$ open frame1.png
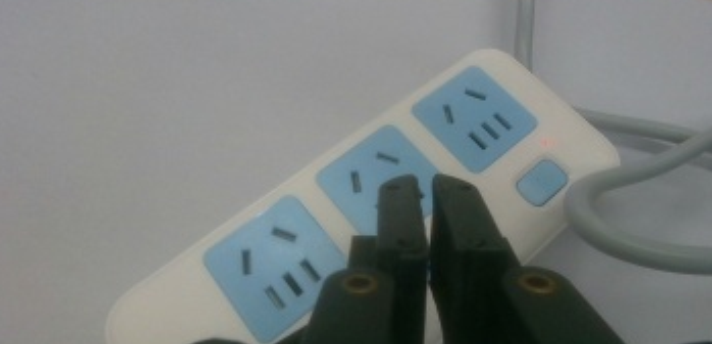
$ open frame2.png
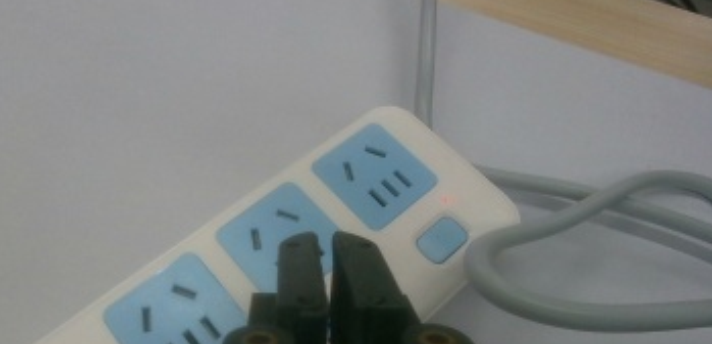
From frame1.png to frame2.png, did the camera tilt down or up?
up

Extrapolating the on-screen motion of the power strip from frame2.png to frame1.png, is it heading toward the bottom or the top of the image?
the top

